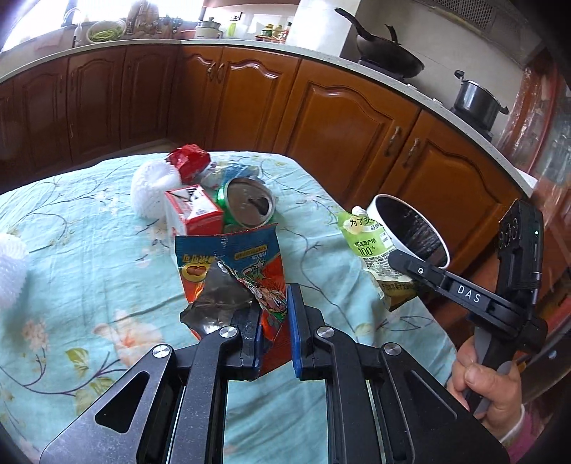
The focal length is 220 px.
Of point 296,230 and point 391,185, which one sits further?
point 391,185

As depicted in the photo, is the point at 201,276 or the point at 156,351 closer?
the point at 156,351

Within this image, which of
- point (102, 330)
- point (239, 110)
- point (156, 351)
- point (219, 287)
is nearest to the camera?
point (156, 351)

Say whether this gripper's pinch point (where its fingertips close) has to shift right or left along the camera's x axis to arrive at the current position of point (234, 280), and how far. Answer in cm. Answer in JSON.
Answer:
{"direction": "left", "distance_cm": 1.9}

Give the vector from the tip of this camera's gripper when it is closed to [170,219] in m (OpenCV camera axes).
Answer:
(-0.087, -0.047, 0.038)

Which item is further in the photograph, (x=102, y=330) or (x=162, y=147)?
(x=162, y=147)

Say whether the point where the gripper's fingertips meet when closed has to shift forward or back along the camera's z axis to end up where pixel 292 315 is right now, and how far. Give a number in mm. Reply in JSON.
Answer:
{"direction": "back", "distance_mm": 37}

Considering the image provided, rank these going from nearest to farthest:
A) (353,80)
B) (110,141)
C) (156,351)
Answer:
(156,351) → (353,80) → (110,141)

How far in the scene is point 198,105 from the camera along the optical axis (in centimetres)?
100.4

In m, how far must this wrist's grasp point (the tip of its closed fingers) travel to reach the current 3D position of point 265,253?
0.024

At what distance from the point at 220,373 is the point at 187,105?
54.11 inches

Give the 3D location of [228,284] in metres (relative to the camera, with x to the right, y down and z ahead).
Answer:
(-0.022, 0.024, 0.101)

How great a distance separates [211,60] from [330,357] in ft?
4.059

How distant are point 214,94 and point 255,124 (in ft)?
1.042

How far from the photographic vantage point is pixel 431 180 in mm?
548

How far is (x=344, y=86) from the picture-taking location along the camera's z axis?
578mm

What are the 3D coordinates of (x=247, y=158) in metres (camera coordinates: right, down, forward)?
(-0.053, -0.150, 0.416)

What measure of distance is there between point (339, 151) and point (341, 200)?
0.597 feet

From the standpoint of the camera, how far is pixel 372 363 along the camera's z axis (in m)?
0.065

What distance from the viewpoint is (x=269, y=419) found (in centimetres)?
12.5

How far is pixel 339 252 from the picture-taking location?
0.289m

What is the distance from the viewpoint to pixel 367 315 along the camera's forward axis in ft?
0.694

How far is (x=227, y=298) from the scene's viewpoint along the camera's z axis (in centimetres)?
10.0

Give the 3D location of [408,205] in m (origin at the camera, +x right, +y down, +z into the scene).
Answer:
(0.299, -0.064, 0.423)

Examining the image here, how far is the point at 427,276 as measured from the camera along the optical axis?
151 millimetres

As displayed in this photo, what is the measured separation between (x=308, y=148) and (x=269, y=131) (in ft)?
0.622

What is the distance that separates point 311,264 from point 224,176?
16.4cm
